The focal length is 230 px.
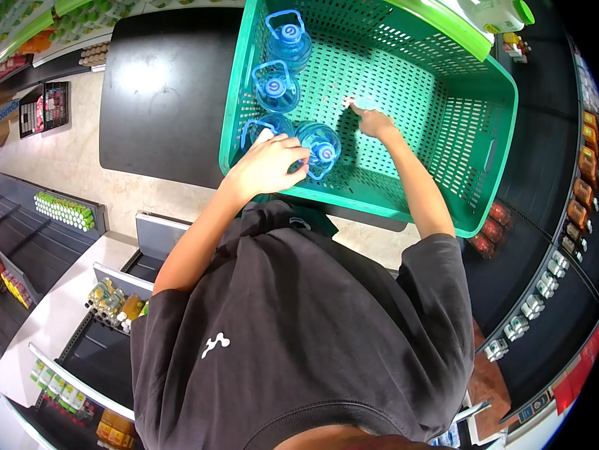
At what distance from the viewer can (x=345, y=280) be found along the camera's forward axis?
11.84 inches

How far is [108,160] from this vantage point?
0.61 m

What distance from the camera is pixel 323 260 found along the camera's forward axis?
1.127ft

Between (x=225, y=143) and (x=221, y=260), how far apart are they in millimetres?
210

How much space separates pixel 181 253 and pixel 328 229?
0.39 metres

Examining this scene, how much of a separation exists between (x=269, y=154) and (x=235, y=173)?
0.196 feet

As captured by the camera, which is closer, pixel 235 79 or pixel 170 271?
pixel 235 79

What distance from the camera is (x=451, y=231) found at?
1.108 ft

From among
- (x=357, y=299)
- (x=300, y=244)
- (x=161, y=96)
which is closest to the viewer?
(x=357, y=299)

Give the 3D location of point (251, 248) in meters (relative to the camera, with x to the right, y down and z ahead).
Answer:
(-0.076, 0.038, 0.362)

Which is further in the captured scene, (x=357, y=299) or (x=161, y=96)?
(x=161, y=96)

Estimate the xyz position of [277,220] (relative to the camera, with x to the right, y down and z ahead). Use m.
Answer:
(-0.049, -0.009, 0.512)

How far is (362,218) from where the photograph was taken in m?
0.77

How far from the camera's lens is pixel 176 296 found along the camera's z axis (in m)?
0.31

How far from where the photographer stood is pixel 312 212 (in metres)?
0.69

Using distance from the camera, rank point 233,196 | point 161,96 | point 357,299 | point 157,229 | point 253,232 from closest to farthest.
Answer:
point 357,299 < point 233,196 < point 253,232 < point 161,96 < point 157,229

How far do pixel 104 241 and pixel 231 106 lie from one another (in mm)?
1805

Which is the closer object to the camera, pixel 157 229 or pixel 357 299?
pixel 357 299

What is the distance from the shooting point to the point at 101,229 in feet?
4.65

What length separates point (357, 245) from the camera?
1713 mm

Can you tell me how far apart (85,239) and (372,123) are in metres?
2.15

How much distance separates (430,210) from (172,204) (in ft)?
5.28

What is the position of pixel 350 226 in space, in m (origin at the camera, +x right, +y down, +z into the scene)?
(0.362, 0.011, 1.620)
